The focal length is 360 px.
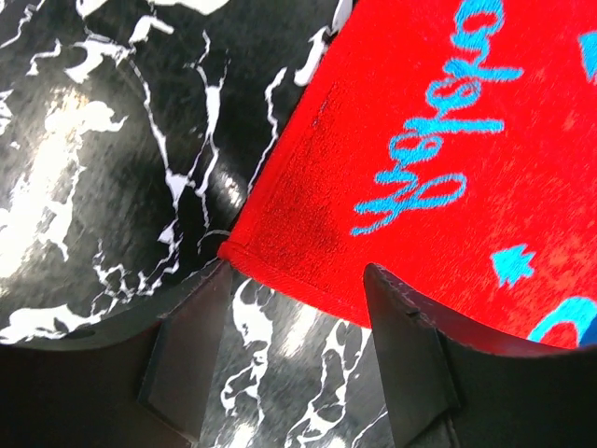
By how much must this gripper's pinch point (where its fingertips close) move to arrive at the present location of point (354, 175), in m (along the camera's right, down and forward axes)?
(0.025, -0.042, 0.008)

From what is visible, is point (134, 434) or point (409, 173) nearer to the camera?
point (134, 434)

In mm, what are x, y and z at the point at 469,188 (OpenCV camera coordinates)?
(85, -20, 181)

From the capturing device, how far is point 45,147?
0.12 m

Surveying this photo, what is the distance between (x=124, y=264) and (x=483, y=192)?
6.72 inches

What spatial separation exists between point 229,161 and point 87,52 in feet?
0.19

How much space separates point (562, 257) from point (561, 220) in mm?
26

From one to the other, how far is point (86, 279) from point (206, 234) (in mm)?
47

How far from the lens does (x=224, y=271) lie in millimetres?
147

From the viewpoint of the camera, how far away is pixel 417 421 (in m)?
0.09

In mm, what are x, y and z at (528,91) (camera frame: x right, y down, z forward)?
(112, -67, 177)

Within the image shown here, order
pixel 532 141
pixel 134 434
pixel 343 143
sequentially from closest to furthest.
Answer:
pixel 134 434 → pixel 343 143 → pixel 532 141

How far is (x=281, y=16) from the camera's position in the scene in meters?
0.13

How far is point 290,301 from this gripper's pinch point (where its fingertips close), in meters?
0.03

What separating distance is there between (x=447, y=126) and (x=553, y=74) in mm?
67

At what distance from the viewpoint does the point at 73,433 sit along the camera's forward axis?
2.24 inches

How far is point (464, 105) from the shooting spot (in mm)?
166

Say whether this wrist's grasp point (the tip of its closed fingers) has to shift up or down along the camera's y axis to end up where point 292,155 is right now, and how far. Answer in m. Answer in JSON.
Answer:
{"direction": "up", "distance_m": 0.048}

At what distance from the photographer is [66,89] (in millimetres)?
116

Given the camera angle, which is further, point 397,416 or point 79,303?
point 79,303

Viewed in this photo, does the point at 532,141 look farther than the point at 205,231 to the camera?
Yes

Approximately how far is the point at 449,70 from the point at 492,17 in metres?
0.03

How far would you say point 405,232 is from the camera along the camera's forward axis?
17.5 centimetres

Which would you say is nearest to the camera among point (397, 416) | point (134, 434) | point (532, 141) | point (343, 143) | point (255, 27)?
point (134, 434)

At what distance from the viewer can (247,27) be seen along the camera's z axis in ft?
0.42

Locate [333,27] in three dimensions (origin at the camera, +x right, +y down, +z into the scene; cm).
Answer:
(1.3, -7.7, 13.9)

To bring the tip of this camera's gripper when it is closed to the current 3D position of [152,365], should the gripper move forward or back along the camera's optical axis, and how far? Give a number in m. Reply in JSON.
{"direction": "back", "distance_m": 0.071}
